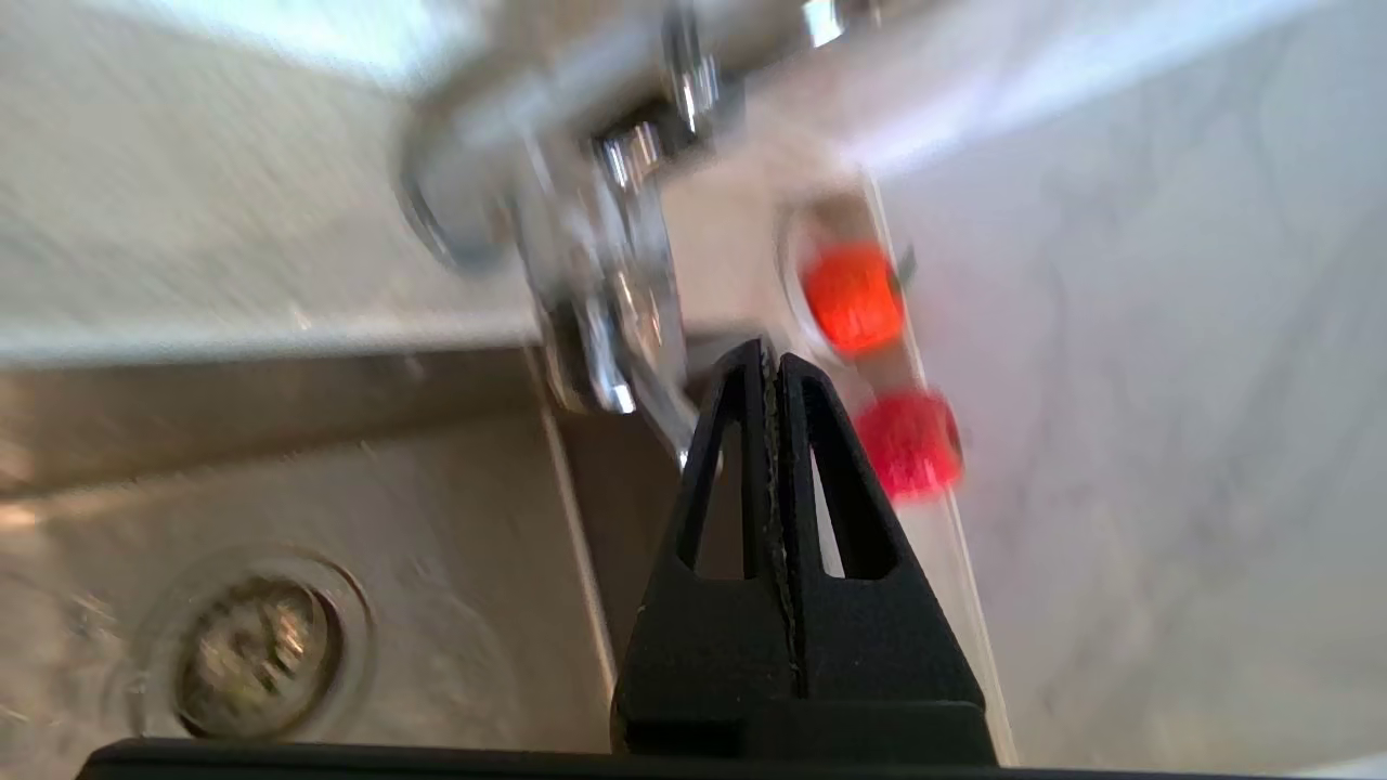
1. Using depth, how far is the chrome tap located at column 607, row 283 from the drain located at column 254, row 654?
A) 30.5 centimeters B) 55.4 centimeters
A) 30.5 centimeters
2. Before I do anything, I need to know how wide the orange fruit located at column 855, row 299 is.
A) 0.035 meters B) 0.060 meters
B) 0.060 meters
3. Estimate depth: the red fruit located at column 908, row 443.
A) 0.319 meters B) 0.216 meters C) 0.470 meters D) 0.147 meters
C) 0.470 meters
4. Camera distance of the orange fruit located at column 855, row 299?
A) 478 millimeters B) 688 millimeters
A) 478 millimeters
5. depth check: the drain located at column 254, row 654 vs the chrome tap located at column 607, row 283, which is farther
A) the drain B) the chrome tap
A) the drain
